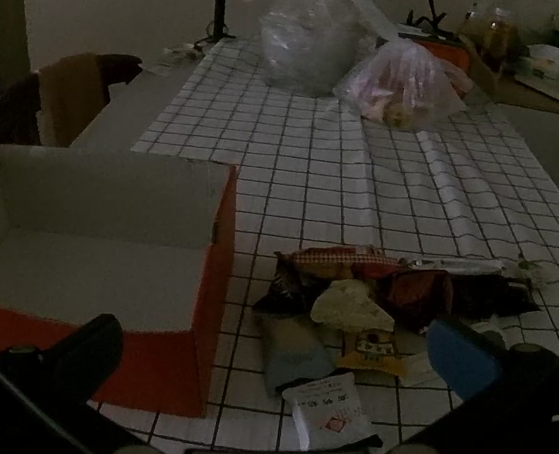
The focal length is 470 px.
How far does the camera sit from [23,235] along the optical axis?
1.594 ft

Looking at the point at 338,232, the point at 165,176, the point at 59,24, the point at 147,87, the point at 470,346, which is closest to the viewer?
the point at 470,346

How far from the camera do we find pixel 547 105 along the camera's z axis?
3.281 feet

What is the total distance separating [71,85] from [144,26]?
1.278 feet

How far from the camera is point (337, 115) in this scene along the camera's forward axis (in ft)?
2.742

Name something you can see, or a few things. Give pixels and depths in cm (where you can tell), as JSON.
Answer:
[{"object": "small white packet", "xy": [330, 413], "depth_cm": 33.6}, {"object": "open orange box", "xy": [55, 328]}, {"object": "checked cloth", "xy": [364, 177], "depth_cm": 66.0}]

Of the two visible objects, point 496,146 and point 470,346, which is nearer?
point 470,346

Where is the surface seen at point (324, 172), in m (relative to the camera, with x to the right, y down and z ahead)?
(0.064, -0.077, 0.666)

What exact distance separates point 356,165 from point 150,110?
1.259 feet

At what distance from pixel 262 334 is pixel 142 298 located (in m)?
0.120

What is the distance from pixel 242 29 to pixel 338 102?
434 millimetres

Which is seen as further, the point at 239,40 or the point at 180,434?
the point at 239,40

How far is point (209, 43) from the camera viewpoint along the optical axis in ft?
3.630

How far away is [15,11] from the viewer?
244.2 centimetres

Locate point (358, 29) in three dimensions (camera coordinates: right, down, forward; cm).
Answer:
(15.5, -38.4, 86.2)

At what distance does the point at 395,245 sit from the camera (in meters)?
0.544

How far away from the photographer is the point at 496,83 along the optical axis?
963mm

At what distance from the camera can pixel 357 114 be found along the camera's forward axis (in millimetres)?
841
